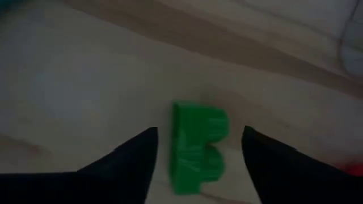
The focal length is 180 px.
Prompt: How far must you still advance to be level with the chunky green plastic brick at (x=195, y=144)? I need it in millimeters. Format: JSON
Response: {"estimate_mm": 9}

